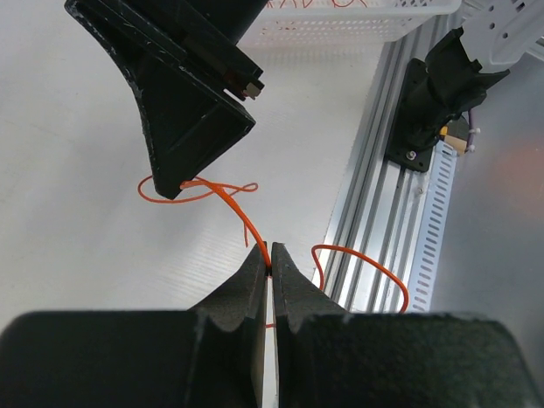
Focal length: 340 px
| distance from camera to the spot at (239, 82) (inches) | 7.2 |
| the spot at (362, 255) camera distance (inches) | 17.7 |
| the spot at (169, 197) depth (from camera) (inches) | 8.5 |
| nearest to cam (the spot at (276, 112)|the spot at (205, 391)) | spot at (205, 391) |
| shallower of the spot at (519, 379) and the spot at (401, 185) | spot at (519, 379) |
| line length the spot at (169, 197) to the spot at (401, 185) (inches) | 15.0 |
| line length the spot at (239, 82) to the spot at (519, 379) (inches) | 7.0 |
